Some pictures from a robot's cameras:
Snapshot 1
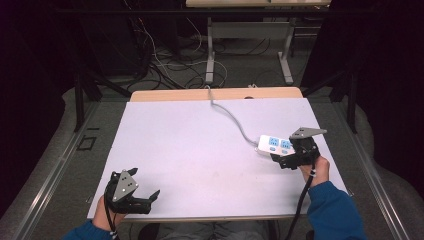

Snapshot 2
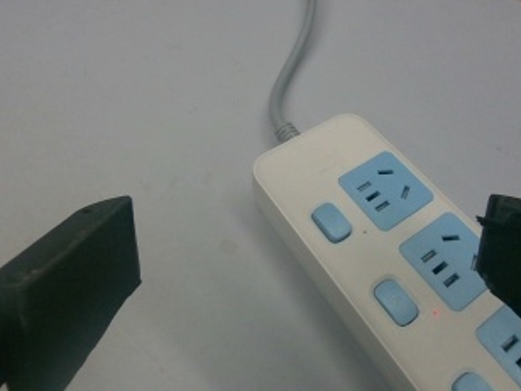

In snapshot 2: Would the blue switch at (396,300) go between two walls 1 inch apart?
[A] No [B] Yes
B
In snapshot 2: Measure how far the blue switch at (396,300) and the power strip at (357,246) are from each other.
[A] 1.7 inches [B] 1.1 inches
B
